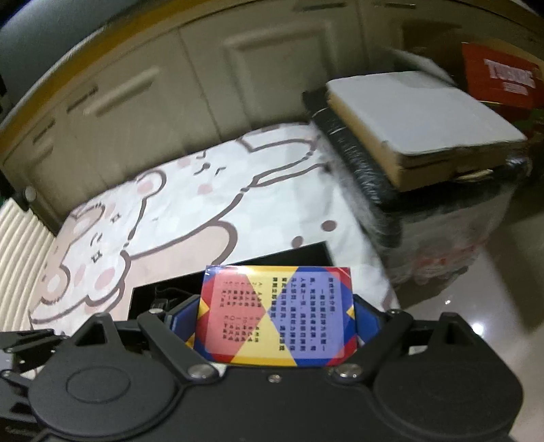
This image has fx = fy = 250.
Are the camera and pixel column 295, row 107 separated by more than 20 centimetres? (Y/N) Answer: Y
How far into the scene is pixel column 301, row 57, counting from the camera? Answer: ~40.0 centimetres
Range to pixel column 409, row 250? Answer: ~27.1 centimetres
which is nearer, pixel column 186, row 51 or pixel column 375, row 237 Answer: pixel column 375, row 237
what is distance of pixel column 270, row 180 to the camera Answer: ~39.1 centimetres
Could you tell me how far apart pixel column 409, row 250 and pixel column 301, row 57 really are? Answer: ~40.4 centimetres
Give me the range from the camera to pixel column 268, row 67. Answer: ~41.3 centimetres
